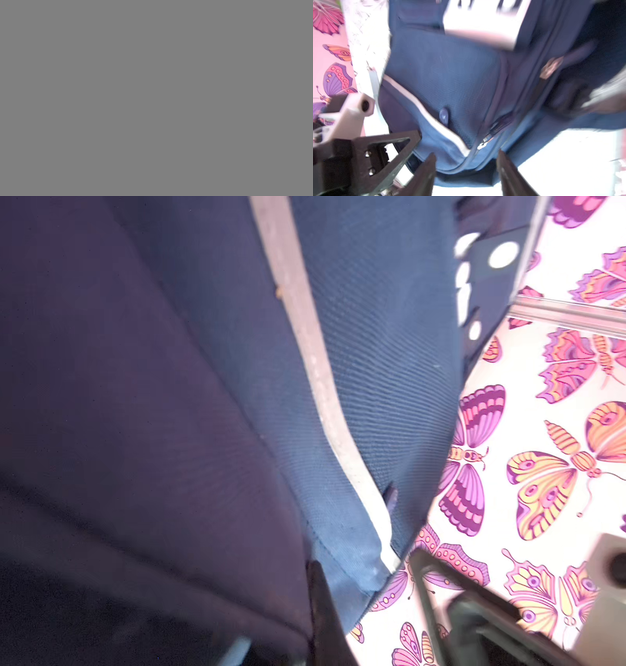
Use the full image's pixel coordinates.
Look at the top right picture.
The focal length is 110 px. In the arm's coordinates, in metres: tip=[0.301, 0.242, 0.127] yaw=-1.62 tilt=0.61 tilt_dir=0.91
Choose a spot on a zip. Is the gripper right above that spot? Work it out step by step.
Zip: at (482, 146)
Spot straight below the gripper: (478, 145)
Gap right in the picture ~ 0.002 m
Gap up in the picture ~ -0.003 m
Picture right, in the arm's axes = (cos(yaw), sin(yaw)) = (cos(-1.62), sin(-1.62)) = (-0.049, -0.999)
Picture up, in the arm's axes = (-sin(yaw), cos(yaw)) = (0.999, -0.049)
Move = gap right * picture right + gap up * picture up = 0.002 * (-0.049, -0.999) + (-0.003) * (0.999, -0.049) = (-0.003, -0.002) m
Target = tip + move = (0.301, 0.242) + (-0.003, -0.002) = (0.298, 0.240) m
Distance to move = sqrt((-0.003)**2 + (-0.002)**2) = 0.004 m
Lined up (within 0.02 m)? 0.004 < 0.02, so yes
